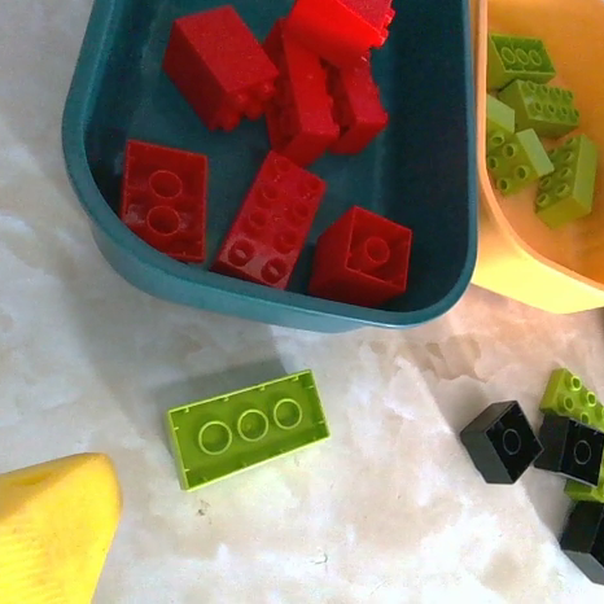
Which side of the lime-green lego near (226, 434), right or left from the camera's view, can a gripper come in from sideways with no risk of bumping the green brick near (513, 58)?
Left
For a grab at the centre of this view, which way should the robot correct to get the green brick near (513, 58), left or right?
Right
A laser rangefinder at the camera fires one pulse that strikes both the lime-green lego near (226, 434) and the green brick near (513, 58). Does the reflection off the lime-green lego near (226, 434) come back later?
No
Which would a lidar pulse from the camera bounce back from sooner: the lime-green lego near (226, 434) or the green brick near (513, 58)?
The lime-green lego
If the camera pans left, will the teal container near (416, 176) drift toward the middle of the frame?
No
